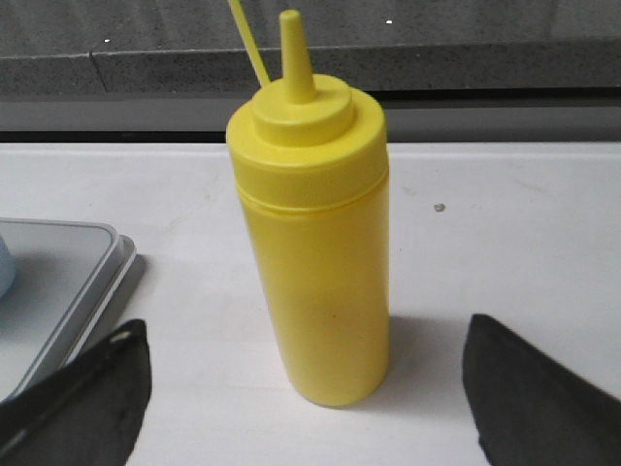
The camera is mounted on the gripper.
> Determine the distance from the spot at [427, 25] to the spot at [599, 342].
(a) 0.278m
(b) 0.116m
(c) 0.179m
(a)
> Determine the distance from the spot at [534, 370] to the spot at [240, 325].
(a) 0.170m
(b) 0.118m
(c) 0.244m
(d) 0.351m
(c)
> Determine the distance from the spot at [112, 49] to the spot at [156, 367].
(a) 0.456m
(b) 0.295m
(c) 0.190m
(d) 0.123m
(b)
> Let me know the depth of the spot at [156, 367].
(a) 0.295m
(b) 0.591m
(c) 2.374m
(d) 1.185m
(a)
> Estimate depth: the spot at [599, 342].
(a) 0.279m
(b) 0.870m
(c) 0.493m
(a)
